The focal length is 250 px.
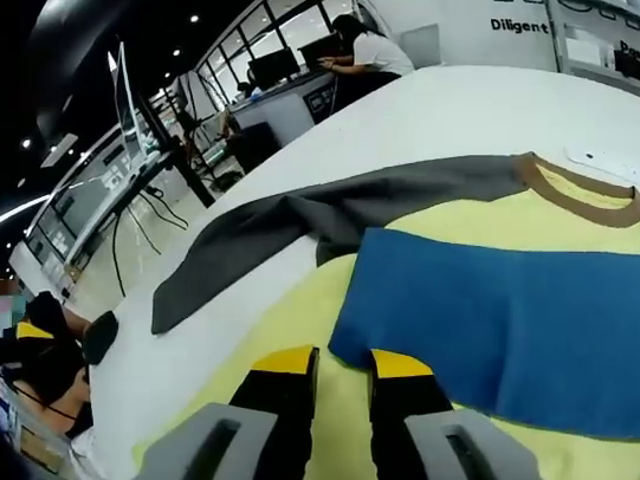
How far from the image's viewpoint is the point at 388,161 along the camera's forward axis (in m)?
0.290

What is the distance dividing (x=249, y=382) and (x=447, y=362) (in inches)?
3.59

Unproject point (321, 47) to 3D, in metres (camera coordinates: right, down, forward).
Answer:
(-0.014, -1.420, 1.448)

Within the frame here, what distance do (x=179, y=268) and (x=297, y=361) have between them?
237mm

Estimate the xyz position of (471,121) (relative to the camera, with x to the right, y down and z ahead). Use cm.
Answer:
(23.3, -18.6, 30.5)

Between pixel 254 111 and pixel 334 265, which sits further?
pixel 254 111

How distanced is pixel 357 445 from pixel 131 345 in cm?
27.4

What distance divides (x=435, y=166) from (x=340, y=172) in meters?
0.127

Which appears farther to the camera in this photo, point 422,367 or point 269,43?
point 269,43

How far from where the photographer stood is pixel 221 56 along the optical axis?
326.2 centimetres

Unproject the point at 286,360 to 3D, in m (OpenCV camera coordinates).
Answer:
(-0.014, 0.049, 0.094)

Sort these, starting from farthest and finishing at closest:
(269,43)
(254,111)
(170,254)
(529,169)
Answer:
1. (269,43)
2. (254,111)
3. (170,254)
4. (529,169)

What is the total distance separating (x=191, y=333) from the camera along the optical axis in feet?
0.649

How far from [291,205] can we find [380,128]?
249mm

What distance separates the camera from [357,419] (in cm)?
10.1

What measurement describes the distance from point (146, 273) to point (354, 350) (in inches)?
14.25

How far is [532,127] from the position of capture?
23.8 cm

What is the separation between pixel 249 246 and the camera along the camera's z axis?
0.810 feet

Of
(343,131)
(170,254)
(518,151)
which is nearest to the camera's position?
(518,151)

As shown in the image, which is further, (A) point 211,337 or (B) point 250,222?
(B) point 250,222

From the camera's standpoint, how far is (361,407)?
0.105 metres

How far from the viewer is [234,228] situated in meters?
0.258

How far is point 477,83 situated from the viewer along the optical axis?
1.535 ft
